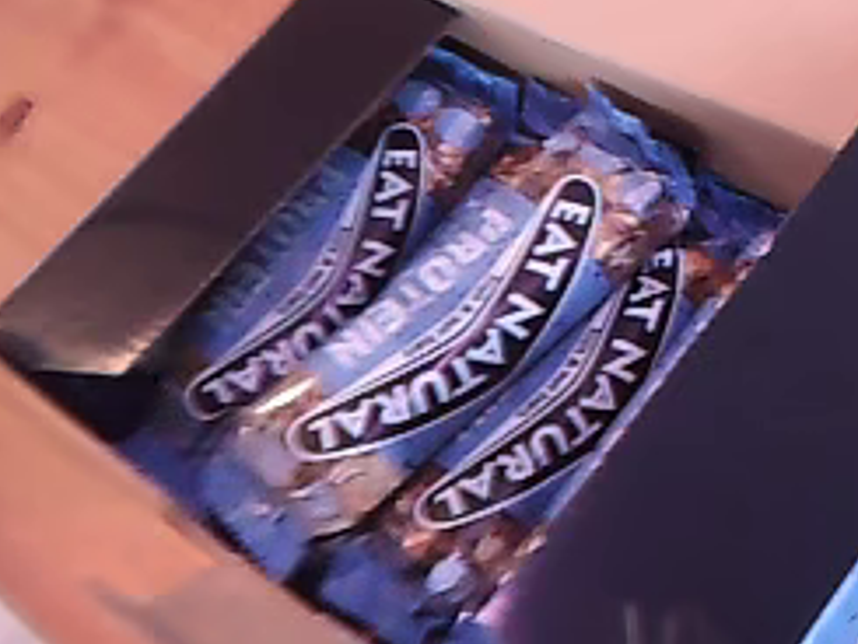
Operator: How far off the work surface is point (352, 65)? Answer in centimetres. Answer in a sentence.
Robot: It's 8.7 cm up.
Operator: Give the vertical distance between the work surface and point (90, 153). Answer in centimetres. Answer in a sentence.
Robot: It's 0.0 cm up.
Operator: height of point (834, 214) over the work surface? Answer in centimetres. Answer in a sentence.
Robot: Its height is 10.9 cm.
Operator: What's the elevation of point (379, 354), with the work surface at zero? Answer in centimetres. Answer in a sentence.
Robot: It's 7.6 cm up.
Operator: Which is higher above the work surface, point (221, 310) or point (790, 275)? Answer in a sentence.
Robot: It's point (790, 275).
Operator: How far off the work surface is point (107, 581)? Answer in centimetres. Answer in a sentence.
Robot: Its height is 0.0 cm.
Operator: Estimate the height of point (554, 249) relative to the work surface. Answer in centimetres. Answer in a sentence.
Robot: Its height is 7.5 cm.
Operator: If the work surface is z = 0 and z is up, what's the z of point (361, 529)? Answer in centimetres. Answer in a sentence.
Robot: It's 6.1 cm up.
